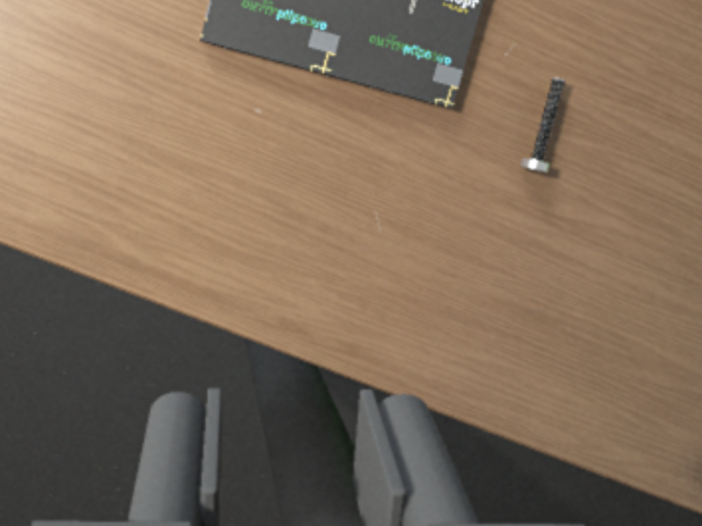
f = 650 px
Roughly how far is the spot at pixel (89, 234) from the spot at pixel (517, 428) in the actual scene? I need it in inches. -> ~11.4 in
Which is further off, the spot at pixel (517, 428) or the spot at pixel (214, 161)? -> the spot at pixel (517, 428)
Compute the norm of the vector from the spot at pixel (224, 246) to the bolt at (544, 127). I need it in inches. -> ~7.8 in
